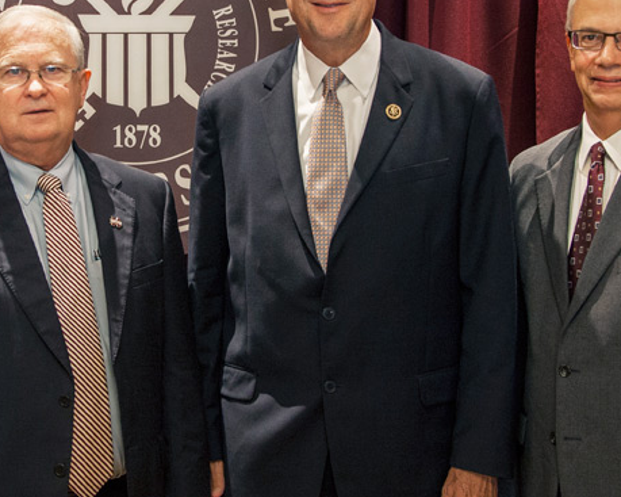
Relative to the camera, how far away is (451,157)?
1.90 meters

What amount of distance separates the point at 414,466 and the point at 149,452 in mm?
494

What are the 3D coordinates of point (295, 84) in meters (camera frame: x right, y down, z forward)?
(-0.03, -0.33, 2.00)

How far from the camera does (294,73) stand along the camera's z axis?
2005mm

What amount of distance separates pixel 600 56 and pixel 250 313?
2.74 feet

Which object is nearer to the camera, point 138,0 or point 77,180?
point 77,180

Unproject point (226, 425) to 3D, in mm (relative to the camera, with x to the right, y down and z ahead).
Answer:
(-164, 344, 1946)

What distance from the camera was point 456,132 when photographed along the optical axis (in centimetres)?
191

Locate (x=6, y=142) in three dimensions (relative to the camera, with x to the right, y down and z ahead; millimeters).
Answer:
(-581, -201, 1850)

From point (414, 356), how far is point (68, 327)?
2.11ft

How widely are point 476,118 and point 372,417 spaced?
1.96 feet

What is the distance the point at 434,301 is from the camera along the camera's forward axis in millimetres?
1900

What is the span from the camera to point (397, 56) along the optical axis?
1.96 metres

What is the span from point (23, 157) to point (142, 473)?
2.07ft

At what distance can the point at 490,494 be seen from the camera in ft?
6.31

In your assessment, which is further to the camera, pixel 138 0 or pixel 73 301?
pixel 138 0

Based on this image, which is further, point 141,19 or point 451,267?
point 141,19

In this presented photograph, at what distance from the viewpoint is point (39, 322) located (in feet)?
5.70

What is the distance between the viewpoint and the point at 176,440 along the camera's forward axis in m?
1.90

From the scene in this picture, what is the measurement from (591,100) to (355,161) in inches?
19.2

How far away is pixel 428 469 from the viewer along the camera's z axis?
1.91 metres
